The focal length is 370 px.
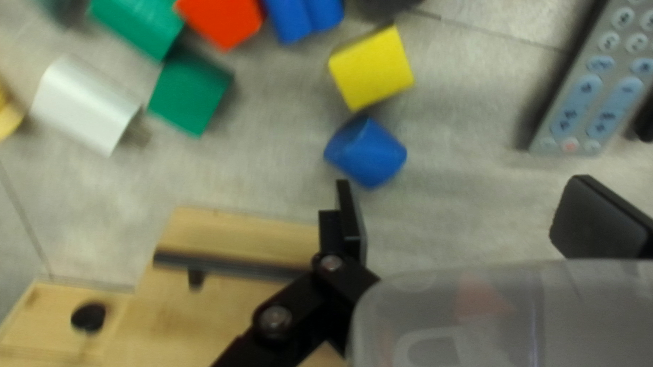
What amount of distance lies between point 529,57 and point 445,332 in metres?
0.217

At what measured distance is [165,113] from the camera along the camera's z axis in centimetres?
23.8

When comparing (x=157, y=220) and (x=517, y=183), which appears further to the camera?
(x=157, y=220)

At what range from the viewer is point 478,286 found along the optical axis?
3.05 inches

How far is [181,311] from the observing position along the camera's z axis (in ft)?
0.802

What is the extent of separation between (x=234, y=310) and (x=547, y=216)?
0.271 metres

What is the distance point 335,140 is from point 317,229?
9.2cm

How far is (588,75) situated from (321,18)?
0.511 feet

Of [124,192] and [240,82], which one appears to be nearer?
[240,82]

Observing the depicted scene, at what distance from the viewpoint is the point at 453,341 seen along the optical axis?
2.64 inches

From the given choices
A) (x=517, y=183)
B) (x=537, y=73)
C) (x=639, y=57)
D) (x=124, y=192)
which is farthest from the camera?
(x=124, y=192)

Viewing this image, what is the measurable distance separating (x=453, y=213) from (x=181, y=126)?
233 mm

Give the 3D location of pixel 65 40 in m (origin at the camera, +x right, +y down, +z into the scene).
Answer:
(-0.168, -0.095, 0.238)

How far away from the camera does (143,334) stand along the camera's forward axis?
229 mm

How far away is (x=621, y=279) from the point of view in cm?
7.8

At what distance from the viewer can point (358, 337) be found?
0.237 ft

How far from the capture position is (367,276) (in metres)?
0.100

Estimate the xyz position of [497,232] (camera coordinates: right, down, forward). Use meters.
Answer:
(0.160, 0.043, 0.338)

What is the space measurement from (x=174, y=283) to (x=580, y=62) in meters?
0.289

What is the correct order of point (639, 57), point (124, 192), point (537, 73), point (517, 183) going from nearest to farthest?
point (639, 57)
point (537, 73)
point (517, 183)
point (124, 192)

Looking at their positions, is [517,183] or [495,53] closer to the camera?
[495,53]

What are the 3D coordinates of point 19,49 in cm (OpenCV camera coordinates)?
(-20.4, -9.2, 24.4)

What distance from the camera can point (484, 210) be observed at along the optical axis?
0.320 metres
